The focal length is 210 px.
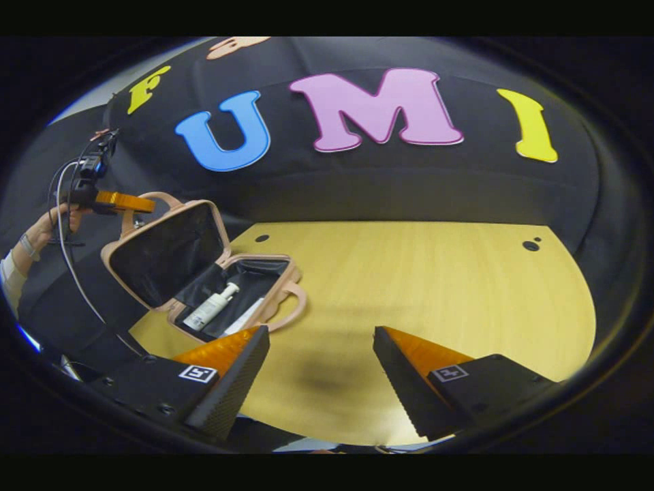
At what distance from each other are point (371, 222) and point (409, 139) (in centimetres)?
35.1

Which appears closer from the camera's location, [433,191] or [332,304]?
[332,304]

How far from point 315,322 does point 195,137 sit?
2.391 feet

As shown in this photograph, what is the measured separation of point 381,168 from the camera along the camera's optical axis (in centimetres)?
51.6

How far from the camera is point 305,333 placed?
0.355 m

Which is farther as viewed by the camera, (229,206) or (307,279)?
(229,206)

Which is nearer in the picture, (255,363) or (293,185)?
(255,363)

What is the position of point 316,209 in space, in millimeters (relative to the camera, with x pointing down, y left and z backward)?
(-139, 35, -699)

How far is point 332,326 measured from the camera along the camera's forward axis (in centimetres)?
36.1

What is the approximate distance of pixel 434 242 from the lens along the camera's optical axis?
518 mm

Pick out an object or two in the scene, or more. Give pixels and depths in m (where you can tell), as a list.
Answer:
- table [424, 286]: 0.396 m
- white tube [245, 316]
- white pump bottle [210, 307]: 0.416 m
- lid handle [163, 196]

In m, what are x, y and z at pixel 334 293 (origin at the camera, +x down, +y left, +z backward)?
(0.117, -0.016, -0.437)

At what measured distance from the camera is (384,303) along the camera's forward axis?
1.263ft

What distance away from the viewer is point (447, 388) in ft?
0.161

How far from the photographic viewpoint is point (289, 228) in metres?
0.757

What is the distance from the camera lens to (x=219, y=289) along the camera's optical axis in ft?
1.596

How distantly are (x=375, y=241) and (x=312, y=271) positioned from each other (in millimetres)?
203

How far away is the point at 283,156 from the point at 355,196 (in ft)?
0.850
